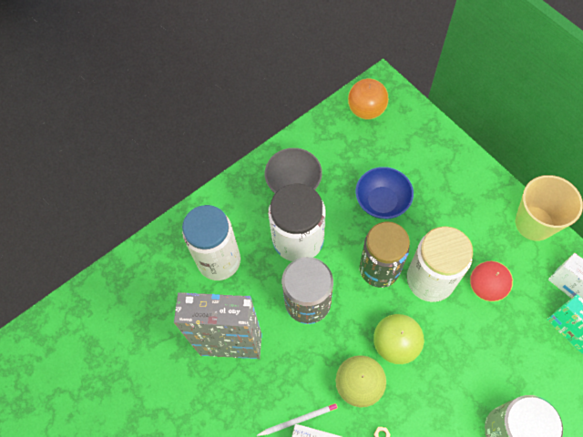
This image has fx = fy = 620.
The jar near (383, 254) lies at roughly 0.879 m from the camera.
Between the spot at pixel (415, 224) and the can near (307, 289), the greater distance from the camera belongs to the spot at pixel (415, 224).
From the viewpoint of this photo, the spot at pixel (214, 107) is 1.953 m away.
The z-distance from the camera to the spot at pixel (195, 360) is 0.950 m.
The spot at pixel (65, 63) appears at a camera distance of 2.044 m.
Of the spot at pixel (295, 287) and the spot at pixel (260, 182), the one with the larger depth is the spot at pixel (260, 182).
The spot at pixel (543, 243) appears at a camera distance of 1.012 m.
